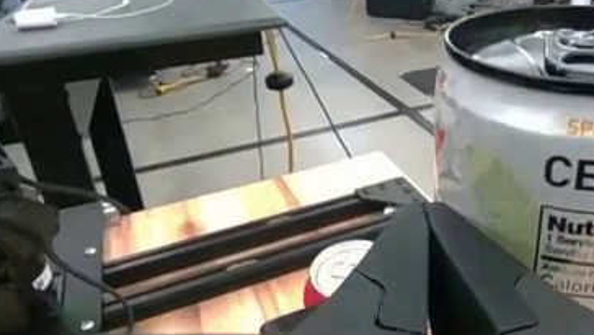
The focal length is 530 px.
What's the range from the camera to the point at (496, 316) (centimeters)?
~6.1 centimeters.

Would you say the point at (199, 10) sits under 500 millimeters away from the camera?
No.

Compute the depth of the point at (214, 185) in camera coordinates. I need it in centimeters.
~240.4 centimeters.

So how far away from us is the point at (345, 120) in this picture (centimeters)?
~283.0 centimeters.

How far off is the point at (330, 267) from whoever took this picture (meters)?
~0.325 meters.

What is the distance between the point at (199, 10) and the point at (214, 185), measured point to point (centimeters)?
~151.5 centimeters.

